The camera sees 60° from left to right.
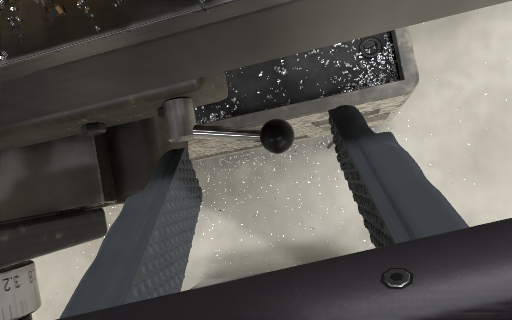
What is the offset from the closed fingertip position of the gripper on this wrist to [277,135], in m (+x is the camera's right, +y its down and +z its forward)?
(0.008, -0.010, 0.031)

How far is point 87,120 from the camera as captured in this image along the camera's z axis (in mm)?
251

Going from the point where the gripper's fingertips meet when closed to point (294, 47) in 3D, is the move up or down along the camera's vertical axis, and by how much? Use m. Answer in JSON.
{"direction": "up", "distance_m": 0.047}

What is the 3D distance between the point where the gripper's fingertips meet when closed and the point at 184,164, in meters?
0.033

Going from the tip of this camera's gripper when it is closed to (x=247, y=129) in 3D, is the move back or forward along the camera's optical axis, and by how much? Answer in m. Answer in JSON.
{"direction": "forward", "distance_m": 0.041}

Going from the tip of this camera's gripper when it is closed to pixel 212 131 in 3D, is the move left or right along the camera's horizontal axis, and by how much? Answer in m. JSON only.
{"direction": "left", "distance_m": 0.025}

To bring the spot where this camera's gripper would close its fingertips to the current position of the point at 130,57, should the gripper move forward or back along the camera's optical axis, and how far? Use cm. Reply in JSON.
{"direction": "back", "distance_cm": 1.9}

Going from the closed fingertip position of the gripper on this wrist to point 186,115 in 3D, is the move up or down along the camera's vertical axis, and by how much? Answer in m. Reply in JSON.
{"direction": "up", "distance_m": 0.021}

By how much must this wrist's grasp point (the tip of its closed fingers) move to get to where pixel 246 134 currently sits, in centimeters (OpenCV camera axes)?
(-0.8, -1.1, 4.0)

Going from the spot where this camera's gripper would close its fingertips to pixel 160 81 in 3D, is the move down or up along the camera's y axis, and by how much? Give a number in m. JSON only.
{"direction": "up", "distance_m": 0.035}

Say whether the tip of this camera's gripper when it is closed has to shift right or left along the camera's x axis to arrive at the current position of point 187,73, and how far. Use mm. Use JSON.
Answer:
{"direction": "left", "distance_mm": 34}

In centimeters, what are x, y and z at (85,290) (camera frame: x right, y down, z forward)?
(-4.0, 3.1, 10.6)

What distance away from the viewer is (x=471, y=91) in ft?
3.175

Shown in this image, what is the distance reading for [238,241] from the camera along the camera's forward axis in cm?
109.5

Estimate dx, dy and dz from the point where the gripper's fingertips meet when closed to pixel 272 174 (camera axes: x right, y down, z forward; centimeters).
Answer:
(3.7, 3.7, 88.8)

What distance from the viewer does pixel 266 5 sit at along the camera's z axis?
0.140 m

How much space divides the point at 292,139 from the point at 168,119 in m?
0.066

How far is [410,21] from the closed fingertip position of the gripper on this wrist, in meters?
0.083
